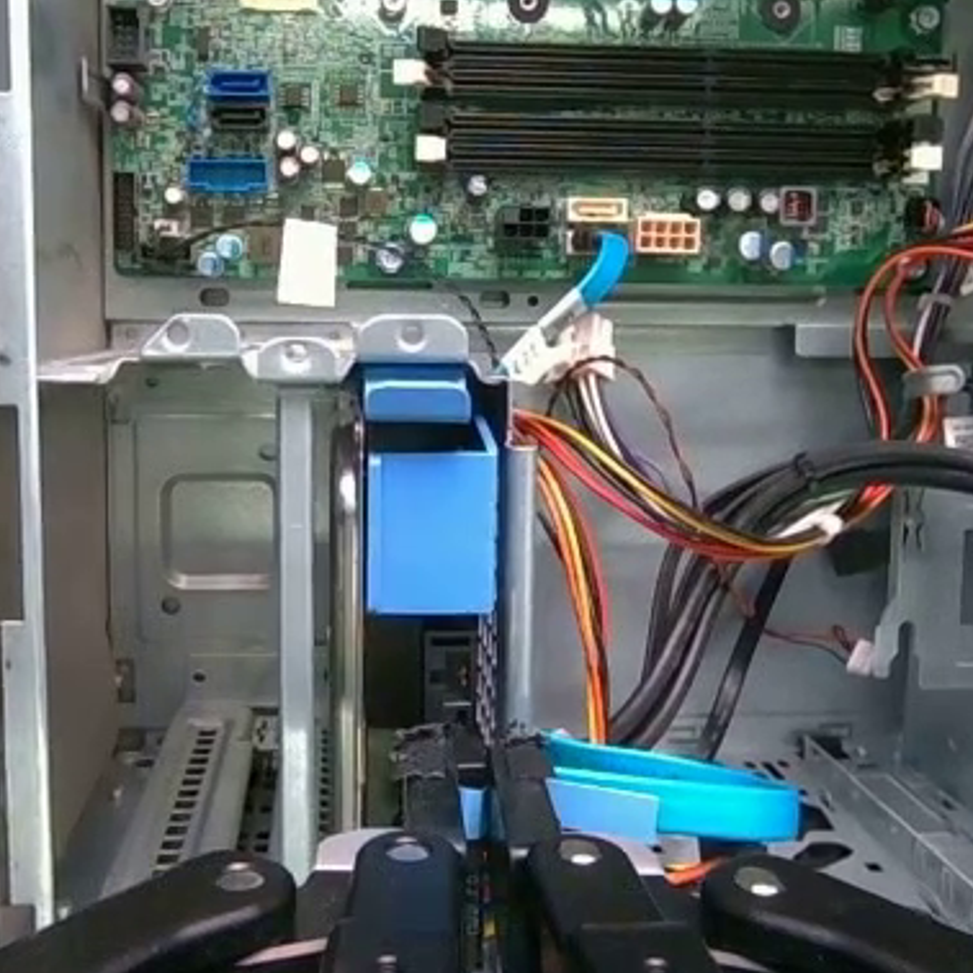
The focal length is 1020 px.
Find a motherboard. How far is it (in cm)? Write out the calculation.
Pixel: (467, 24)
Opposite edges: (109, 34), (943, 34)
Size in the image = 943 - 109 = 834 px
Physical size: about 25.0 cm
Depth = focal length * physical size / size in the image = 1020 * 25.0 / 834 = 30.6 cm
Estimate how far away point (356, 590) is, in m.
0.171
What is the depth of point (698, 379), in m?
0.327
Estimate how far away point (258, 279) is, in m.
0.305
